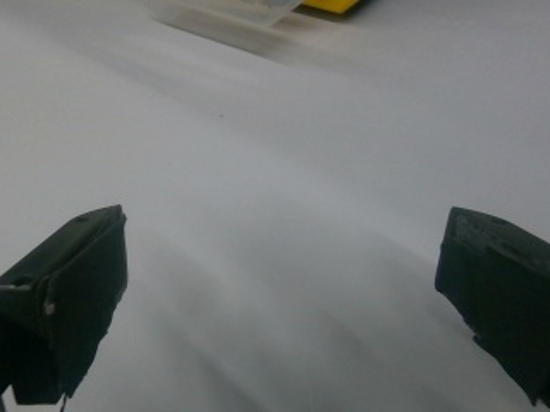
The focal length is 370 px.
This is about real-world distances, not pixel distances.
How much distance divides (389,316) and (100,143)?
16.0 centimetres

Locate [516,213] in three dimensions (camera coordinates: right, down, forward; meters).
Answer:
(0.097, 0.003, 0.159)

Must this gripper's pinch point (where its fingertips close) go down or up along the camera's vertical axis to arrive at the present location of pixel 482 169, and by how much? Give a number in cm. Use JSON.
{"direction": "up", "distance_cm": 2.3}

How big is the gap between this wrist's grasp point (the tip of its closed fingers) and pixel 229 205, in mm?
54

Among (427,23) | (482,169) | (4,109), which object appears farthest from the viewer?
(427,23)

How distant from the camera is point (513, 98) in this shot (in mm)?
208

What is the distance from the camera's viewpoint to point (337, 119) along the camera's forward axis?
20.0cm

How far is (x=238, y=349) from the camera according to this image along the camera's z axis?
0.405ft

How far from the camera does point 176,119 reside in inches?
7.93

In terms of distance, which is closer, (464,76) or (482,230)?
(482,230)

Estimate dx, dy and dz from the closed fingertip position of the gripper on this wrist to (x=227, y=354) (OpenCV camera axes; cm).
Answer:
(-1.5, 4.3, 1.0)

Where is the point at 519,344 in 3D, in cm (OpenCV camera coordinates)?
(4.4, 2.5, 7.1)

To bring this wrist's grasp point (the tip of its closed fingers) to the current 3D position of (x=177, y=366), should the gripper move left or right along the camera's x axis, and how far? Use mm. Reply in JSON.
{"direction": "left", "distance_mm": 31}

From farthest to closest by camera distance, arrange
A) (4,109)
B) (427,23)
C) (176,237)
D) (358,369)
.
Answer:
1. (427,23)
2. (4,109)
3. (176,237)
4. (358,369)

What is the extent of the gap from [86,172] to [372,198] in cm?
13.5

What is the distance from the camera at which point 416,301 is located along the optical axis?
0.135 meters

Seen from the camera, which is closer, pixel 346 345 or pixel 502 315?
pixel 502 315

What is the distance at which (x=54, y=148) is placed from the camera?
0.615ft

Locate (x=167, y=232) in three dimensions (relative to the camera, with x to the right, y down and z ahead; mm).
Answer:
(-45, 11, 154)

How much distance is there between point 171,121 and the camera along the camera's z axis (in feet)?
0.658

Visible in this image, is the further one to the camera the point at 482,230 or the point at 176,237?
the point at 176,237

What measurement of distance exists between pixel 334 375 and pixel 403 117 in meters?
0.136

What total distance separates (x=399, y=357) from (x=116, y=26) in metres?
0.290

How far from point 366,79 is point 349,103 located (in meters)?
0.027

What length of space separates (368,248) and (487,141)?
0.089 metres

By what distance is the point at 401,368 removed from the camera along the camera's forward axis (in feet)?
0.395

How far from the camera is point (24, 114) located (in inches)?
8.15
